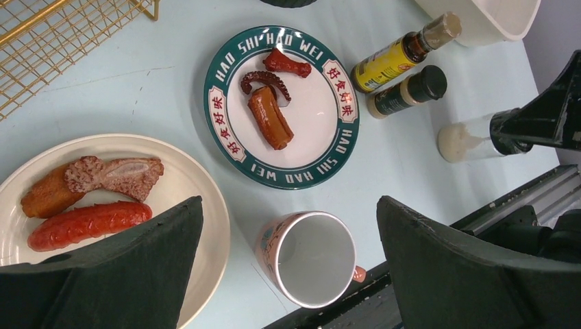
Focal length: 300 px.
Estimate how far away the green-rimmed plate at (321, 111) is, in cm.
37.1
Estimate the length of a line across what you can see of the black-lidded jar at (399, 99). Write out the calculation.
Physical span ≈ 10.6 cm
Edges: (372, 114), (444, 76)
Apparent span = √((444 - 372)² + (114 - 76)²) = 81 px
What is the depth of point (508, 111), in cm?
40.4
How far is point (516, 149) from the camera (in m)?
0.41
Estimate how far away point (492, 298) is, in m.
0.06
